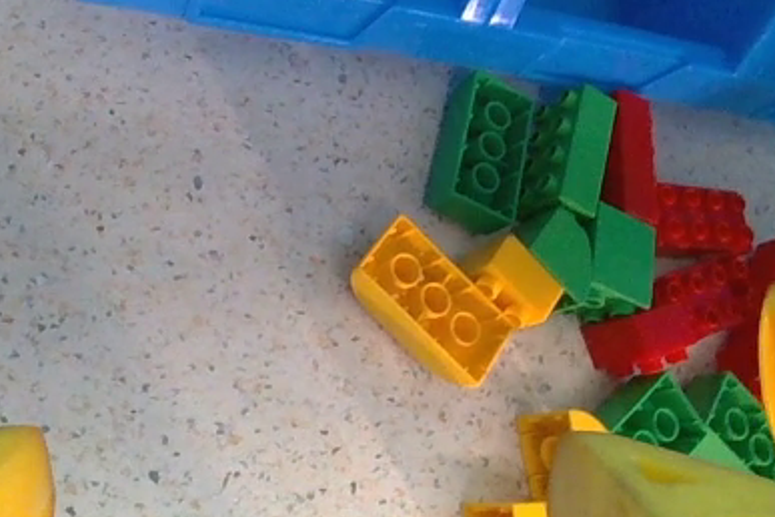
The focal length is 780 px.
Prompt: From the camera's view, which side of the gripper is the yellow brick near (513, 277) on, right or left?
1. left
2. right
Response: 2

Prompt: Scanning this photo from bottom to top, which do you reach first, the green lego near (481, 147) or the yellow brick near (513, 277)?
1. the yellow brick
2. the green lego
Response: 1

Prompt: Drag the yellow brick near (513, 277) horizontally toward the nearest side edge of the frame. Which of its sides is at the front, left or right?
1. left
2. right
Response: 2

